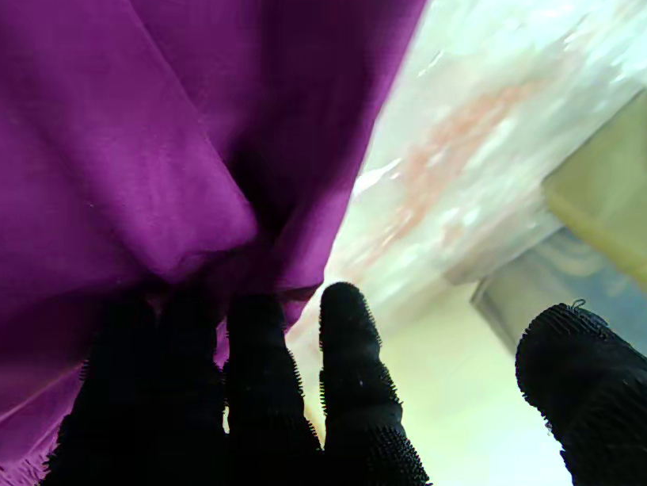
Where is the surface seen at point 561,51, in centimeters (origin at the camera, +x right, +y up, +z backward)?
(11.1, 9.0, -21.4)

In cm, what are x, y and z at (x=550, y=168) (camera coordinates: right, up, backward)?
(19.1, 6.3, -38.7)

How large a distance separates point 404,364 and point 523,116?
0.40 metres

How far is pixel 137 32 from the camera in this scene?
68 mm

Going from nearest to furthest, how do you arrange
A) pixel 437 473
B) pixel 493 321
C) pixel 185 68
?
pixel 185 68 < pixel 437 473 < pixel 493 321

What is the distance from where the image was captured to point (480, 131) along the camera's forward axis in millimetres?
223

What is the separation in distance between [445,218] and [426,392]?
1.129 feet

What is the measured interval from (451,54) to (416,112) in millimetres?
24

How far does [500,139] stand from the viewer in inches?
9.94

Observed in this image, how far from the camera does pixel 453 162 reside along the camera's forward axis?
0.23 meters

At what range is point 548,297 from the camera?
69.6 cm

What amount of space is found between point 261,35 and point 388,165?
107 millimetres

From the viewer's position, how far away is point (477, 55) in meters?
0.17

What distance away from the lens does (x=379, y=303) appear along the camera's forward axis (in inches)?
14.71

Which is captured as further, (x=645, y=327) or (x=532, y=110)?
(x=645, y=327)

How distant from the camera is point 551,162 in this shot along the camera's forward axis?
37.2cm

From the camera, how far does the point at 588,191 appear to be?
0.40m

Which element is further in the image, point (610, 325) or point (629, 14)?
point (610, 325)

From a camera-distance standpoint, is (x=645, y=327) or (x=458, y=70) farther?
(x=645, y=327)

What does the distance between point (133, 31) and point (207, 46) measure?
0.055 feet

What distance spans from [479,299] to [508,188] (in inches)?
13.69

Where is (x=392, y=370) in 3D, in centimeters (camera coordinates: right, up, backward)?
(8.6, -16.3, -57.0)

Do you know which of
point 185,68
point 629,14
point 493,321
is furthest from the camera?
point 493,321
